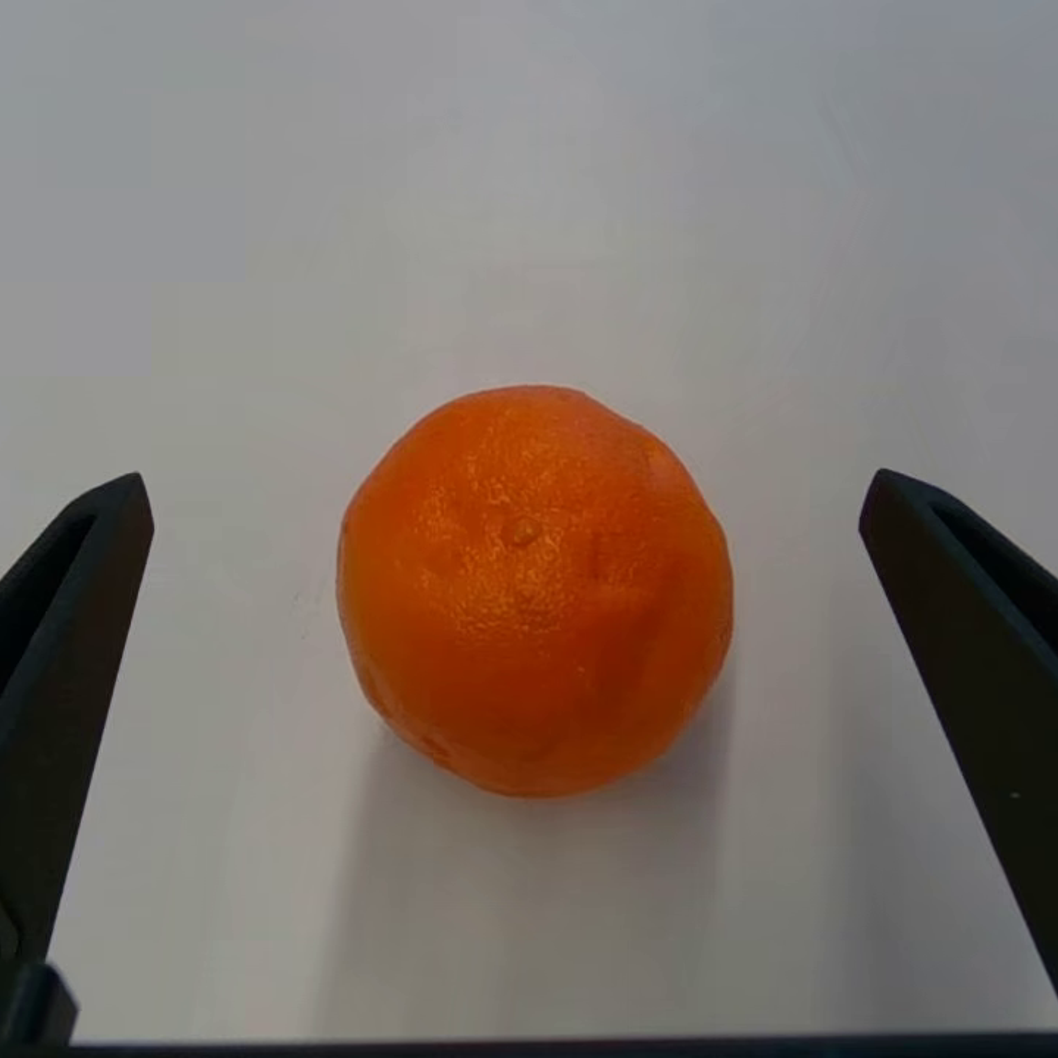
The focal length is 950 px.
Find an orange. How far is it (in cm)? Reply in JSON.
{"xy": [537, 588], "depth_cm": 14.8}
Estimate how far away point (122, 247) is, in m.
0.28
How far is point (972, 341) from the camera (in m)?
0.23
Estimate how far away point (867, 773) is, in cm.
19.8
